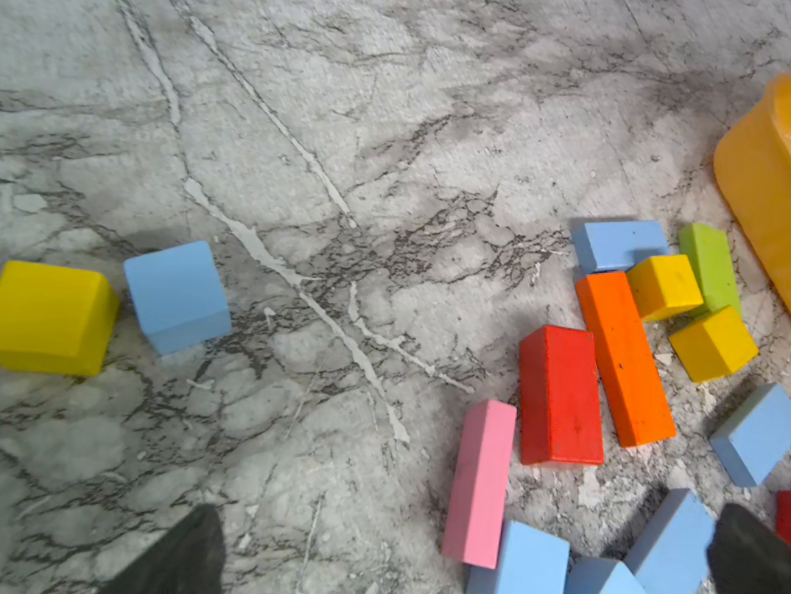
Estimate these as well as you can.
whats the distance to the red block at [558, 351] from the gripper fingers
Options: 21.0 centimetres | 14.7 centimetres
14.7 centimetres
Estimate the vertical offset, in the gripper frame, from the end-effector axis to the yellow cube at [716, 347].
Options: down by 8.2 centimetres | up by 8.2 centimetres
down by 8.2 centimetres
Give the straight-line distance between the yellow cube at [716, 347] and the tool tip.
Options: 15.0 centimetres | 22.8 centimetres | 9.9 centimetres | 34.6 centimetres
22.8 centimetres
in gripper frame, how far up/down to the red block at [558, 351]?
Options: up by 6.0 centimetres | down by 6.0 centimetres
down by 6.0 centimetres
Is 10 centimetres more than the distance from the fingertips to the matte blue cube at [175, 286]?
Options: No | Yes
No
